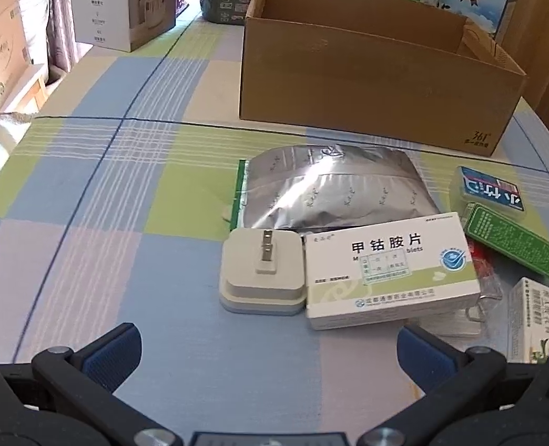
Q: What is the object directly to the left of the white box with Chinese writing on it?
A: It is a small, squarish cream-coloured plastic object with a slot-like mark on its top.
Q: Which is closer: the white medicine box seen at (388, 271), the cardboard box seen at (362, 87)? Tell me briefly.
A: The closer one is the white medicine box.
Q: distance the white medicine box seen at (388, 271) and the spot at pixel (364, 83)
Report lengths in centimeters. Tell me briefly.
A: Straight line: 23.0 centimetres.
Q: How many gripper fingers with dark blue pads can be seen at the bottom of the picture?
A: There are two gripper fingers with dark blue pads.
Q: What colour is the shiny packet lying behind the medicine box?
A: Silver
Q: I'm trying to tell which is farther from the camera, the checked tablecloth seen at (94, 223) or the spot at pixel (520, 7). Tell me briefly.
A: The spot at pixel (520, 7) is more distant.
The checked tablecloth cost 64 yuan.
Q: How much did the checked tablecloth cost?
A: The checked tablecloth cost 64 yuan.
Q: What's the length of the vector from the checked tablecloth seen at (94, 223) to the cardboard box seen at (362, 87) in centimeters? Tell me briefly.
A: Around 31.0 centimetres.
